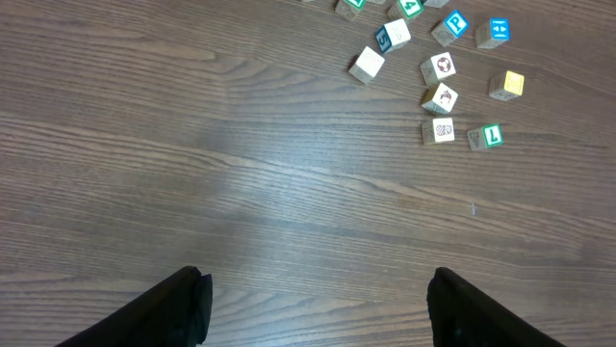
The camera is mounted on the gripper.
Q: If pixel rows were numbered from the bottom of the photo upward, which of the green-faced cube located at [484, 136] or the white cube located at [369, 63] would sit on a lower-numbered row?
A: The green-faced cube.
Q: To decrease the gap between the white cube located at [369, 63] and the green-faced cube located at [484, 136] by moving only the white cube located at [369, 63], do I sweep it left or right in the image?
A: Right.
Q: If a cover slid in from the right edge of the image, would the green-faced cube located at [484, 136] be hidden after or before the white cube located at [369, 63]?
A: Before.
